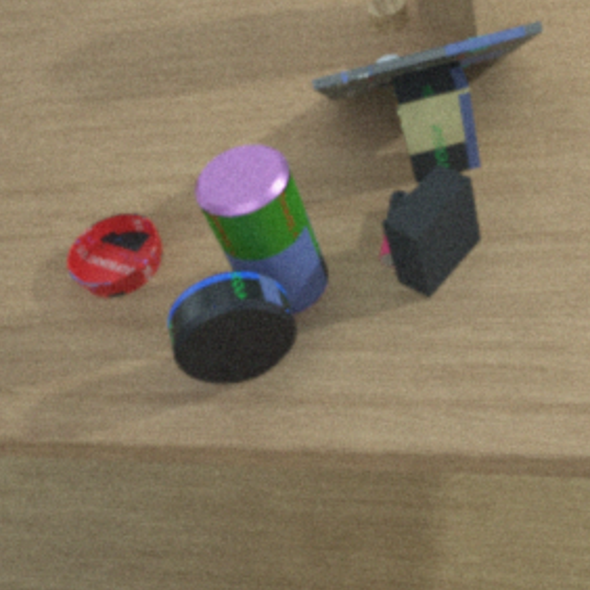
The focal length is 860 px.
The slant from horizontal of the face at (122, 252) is 0°.
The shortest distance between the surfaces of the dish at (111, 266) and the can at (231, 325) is 0.098 m.
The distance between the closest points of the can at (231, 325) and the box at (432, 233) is 0.080 m.
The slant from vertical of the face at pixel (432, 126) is 0°.
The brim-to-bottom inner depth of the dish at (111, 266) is 0.019 m.
